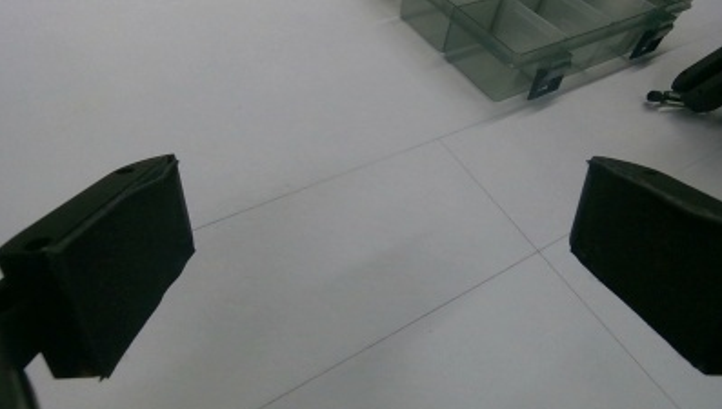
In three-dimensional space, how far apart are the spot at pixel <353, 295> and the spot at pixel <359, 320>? 1.2 centimeters
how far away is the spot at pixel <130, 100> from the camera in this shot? 24.7 centimeters
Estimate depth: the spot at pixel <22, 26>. 27.8 centimeters
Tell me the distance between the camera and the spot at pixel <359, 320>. 18.1 centimeters
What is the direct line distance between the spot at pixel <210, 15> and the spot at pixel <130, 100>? 10.9 centimeters
